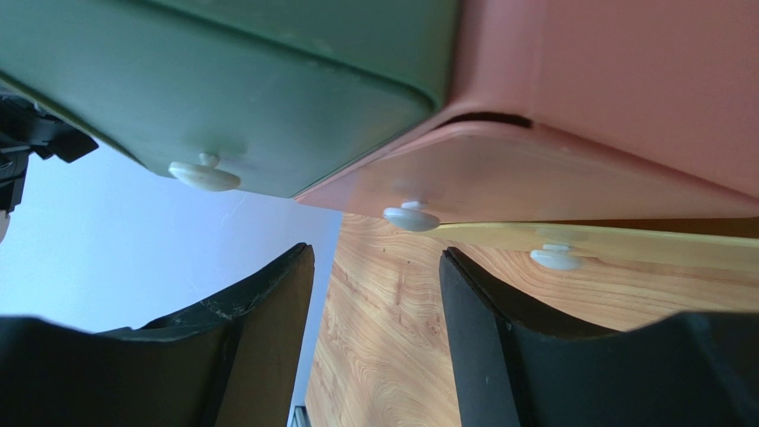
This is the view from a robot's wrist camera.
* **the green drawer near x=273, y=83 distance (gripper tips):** 104 millimeters
